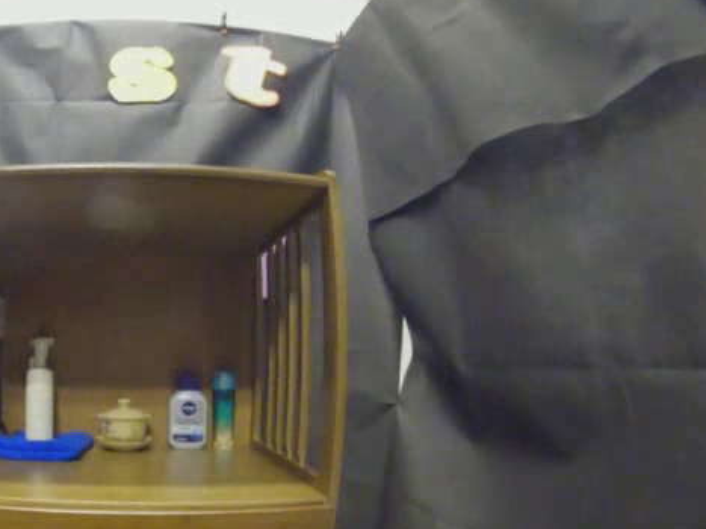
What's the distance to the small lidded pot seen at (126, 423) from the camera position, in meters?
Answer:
roughly 0.621 meters
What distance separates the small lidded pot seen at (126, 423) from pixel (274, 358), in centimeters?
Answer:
roughly 25.1 centimeters
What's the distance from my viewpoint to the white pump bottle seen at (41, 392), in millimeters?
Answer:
roughly 610 millimeters
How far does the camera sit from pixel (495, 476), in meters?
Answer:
roughly 0.825 meters
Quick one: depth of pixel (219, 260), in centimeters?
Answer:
roughly 83.8 centimeters
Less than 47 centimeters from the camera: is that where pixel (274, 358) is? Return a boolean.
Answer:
false
